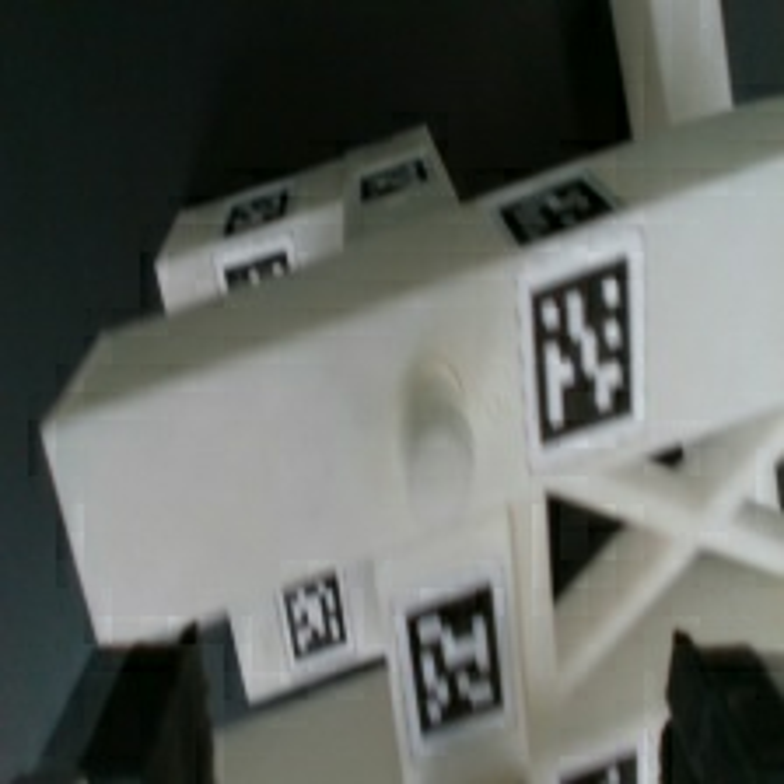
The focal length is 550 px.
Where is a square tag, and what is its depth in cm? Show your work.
Location: (582, 309)
Endpoints: (523, 346), (642, 346)
Apparent size = 642 - 523 = 119 px
Physical size ≈ 2.5 cm
Distance from the camera = focal length × physical size / apparent size = 550 × 2.5 / 119 = 11.6 cm
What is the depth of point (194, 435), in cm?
10.9
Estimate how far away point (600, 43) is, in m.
0.197
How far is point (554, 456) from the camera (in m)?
0.117
